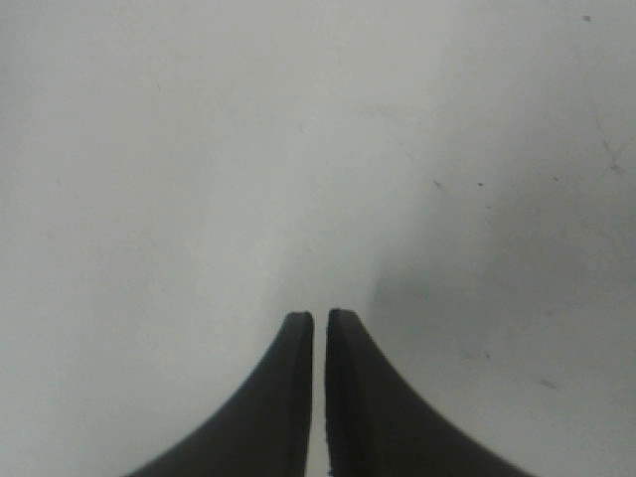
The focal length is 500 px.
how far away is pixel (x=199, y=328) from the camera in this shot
0.198 meters
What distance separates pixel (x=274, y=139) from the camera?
0.196 meters
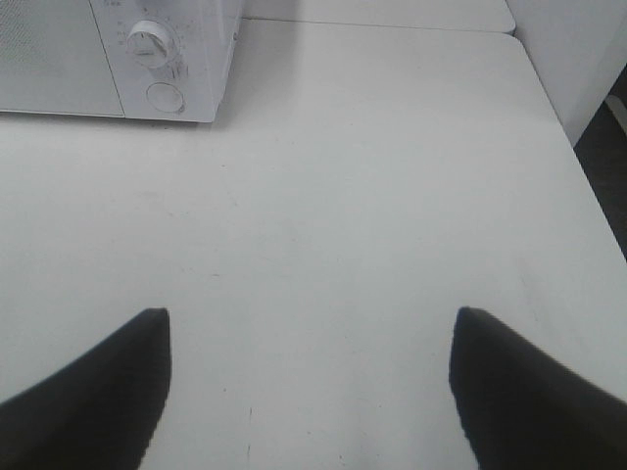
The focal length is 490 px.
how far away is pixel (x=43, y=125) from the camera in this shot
0.521 meters
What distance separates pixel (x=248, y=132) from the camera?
0.531 meters
